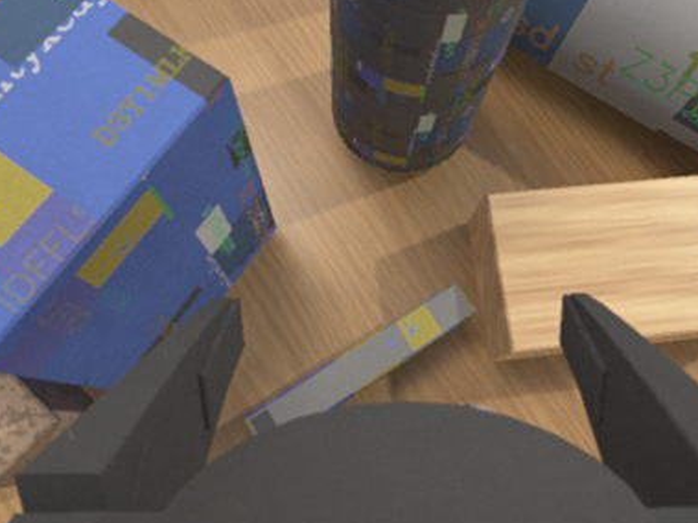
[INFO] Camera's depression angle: 77°
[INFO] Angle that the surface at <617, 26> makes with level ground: 46°
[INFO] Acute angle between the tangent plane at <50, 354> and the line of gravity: 0°
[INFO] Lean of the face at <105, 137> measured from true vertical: 90°
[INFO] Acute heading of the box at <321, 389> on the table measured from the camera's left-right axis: 32°
